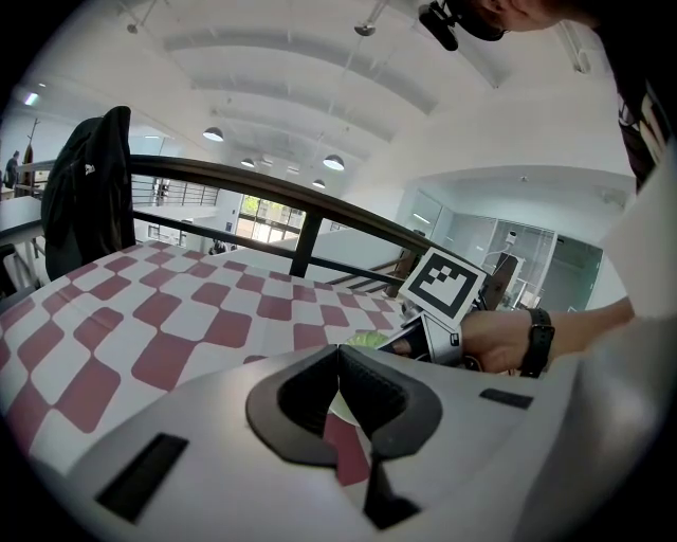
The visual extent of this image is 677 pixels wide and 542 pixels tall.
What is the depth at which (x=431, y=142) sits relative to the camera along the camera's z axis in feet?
6.62

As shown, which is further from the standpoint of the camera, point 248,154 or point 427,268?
point 248,154

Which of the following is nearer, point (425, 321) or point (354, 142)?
point (425, 321)

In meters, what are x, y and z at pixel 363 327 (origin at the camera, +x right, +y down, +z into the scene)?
(0.061, 0.138, 0.364)

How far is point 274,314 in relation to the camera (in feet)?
0.98

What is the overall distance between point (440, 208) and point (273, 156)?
5769 mm

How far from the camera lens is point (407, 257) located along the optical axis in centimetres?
229.8

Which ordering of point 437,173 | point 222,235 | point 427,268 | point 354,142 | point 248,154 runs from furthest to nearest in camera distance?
point 248,154 → point 354,142 → point 437,173 → point 222,235 → point 427,268

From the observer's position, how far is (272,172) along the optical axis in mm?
5157

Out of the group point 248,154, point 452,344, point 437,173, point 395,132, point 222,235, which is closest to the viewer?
point 452,344

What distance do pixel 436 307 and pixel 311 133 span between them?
5.45 metres

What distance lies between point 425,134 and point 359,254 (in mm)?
2535

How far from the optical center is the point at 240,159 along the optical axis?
4765 mm

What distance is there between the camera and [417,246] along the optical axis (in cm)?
64.9

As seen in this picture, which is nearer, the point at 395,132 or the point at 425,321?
the point at 425,321

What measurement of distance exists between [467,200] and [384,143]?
244.0 cm

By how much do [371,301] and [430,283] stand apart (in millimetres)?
391

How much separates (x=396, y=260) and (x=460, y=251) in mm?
2202

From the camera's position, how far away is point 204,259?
383mm

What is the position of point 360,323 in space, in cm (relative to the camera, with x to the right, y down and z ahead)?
(5.5, 13.2, 37.7)

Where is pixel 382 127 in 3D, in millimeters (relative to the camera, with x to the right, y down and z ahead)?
(1033, -3284, 2896)

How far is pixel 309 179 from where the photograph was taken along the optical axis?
545.3 centimetres

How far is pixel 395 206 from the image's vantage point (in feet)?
9.96
